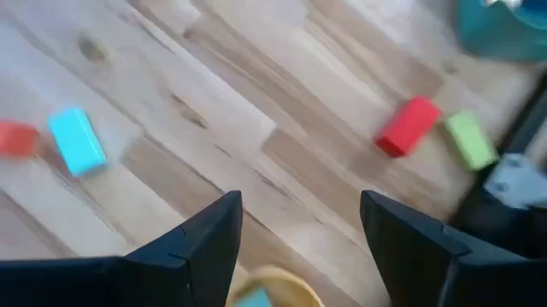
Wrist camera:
Question: Suppose a tracker confused the two and placed the teal block at (x=71, y=129) at the green block at (x=475, y=148)'s location. In the image, is its error toward the left or right?
Answer: right

Question: If the image were mistakenly rotated a full 360 degrees, which side of centre would the teal block at (x=71, y=129) land on, right or left?
Answer: left

